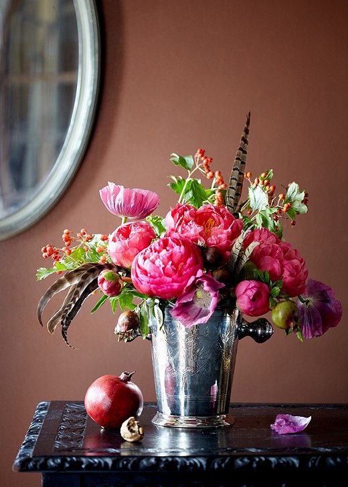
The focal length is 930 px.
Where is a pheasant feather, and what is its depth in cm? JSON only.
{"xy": [237, 172], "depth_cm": 149.3}
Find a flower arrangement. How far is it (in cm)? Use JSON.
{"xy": [195, 254], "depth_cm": 135.6}
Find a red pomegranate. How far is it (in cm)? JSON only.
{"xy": [113, 400], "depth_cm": 140.9}
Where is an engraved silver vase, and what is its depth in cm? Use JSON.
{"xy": [198, 367], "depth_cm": 142.2}
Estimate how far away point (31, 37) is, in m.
1.90
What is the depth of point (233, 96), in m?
1.95
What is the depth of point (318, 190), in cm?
193.6
